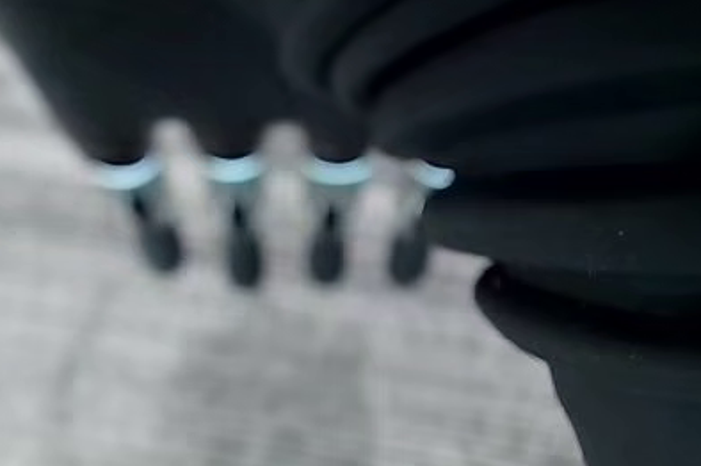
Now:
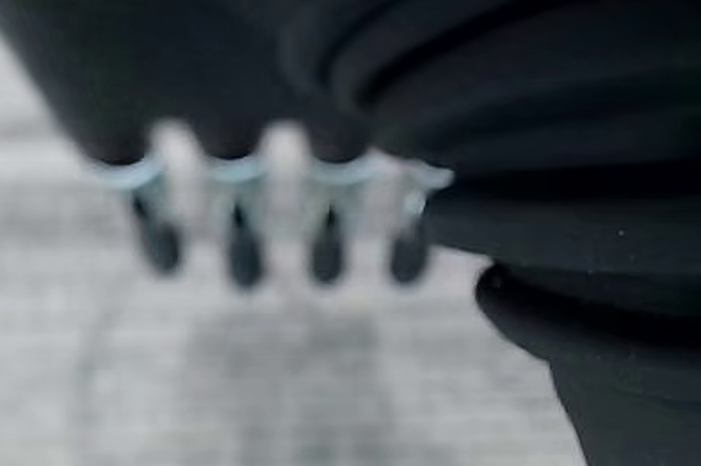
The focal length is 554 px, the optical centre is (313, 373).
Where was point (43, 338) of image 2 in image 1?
[37, 328]
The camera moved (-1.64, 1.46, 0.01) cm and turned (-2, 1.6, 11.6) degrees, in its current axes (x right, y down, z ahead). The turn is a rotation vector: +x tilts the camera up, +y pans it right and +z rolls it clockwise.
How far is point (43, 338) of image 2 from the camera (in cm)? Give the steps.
In image 1: (37, 328)
Lens distortion: small
With the camera's turn undone = (37, 328) rotated by (2, -1.6, -11.6) degrees = (12, 367)
Disparity in x = 12 − 43 = -31 px
Pixels from centre = 12 − 313 = -301 px
Depth = (focal length × move right − pixels from centre × move ahead) ÷ disparity = (554 × (-1.64) − (-301) × 0.01) ÷ (-31) = (-908.56 − (-3.01)) ÷ (-31) = -905.55 ÷ (-31) = 29.2 cm
